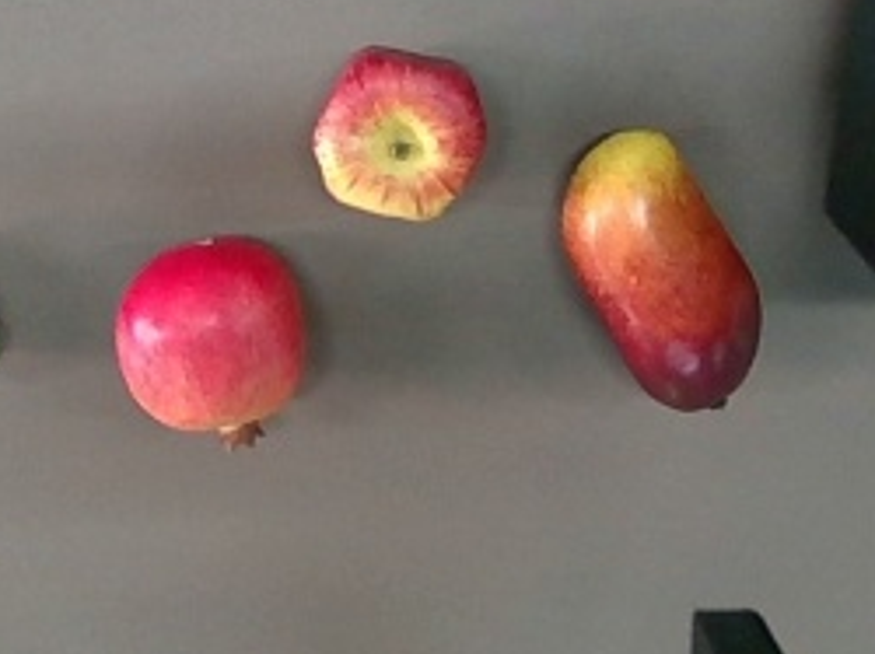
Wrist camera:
With the camera looking straight north, which compass direction, east or west, leads from the elongated red-yellow fruit at (666, 278) toward the apple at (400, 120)?

west

Sweeping your eyes across the image from left to right, which do you reach first, the apple or the red fruit at (215, 309)?

the red fruit

If the picture were mirrored top-to-bottom, would the elongated red-yellow fruit at (666, 278) then sit nearer the bottom edge than the apple?

no

In a swap of the red fruit at (215, 309) and the elongated red-yellow fruit at (666, 278), is the elongated red-yellow fruit at (666, 278)'s trip across the image toward the right or left?

left

